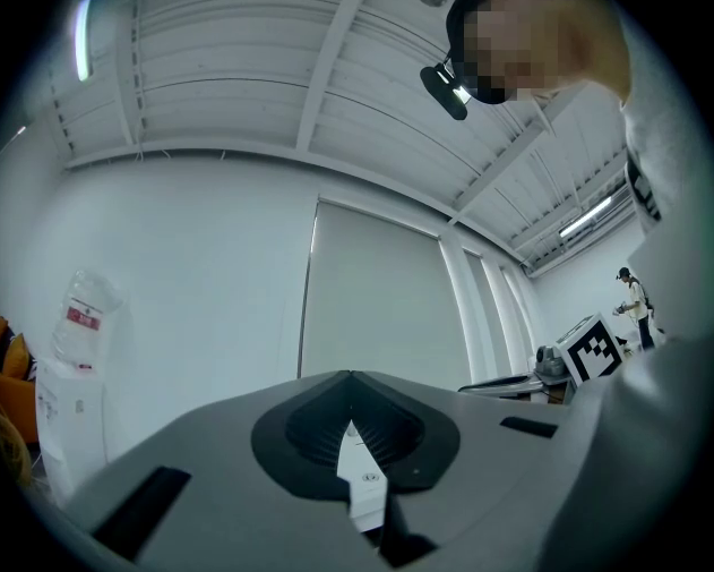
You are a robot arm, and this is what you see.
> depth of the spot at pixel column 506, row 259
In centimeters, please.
about 245.3 centimeters
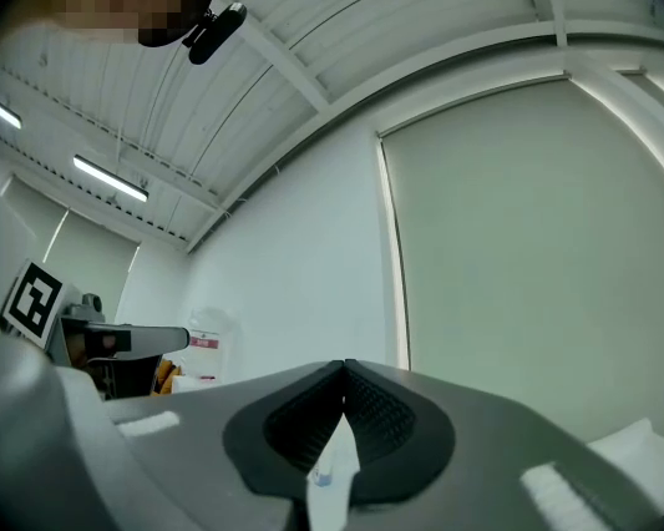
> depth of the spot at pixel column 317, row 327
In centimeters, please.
about 71.5 centimeters
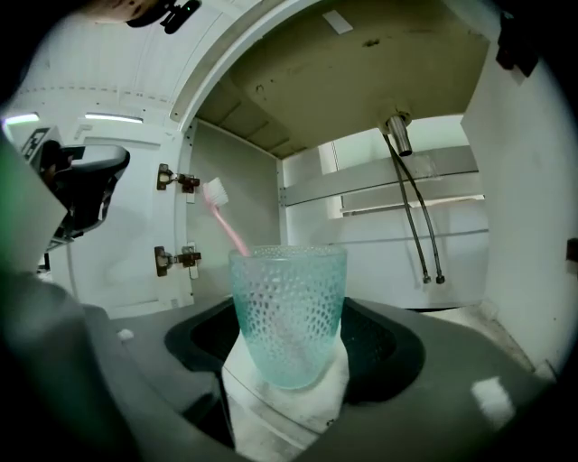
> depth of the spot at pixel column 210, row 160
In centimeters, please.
about 33.9 centimeters
